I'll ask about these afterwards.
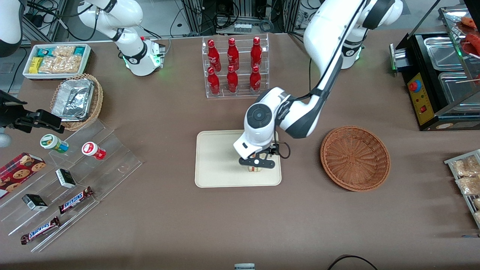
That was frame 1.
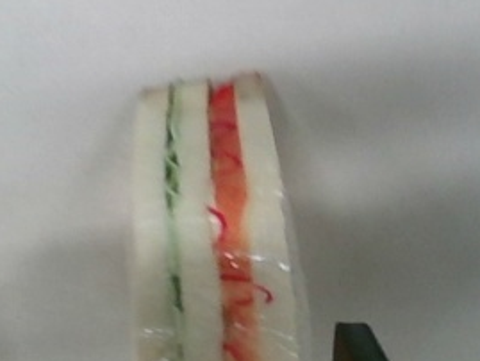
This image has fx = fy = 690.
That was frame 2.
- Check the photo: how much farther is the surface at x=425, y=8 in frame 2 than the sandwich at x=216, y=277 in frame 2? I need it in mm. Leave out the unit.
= 42
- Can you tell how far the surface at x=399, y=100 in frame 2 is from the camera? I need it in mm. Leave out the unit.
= 271
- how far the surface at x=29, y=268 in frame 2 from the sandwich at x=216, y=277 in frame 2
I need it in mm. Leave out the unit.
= 100
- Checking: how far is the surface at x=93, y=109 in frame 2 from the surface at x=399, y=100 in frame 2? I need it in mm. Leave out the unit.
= 118
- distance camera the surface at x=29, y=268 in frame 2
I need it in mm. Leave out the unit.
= 282
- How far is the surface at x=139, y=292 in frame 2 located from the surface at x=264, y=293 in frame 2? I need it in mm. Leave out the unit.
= 39
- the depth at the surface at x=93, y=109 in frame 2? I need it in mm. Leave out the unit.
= 266
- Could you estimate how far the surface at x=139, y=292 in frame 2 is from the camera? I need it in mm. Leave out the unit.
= 220
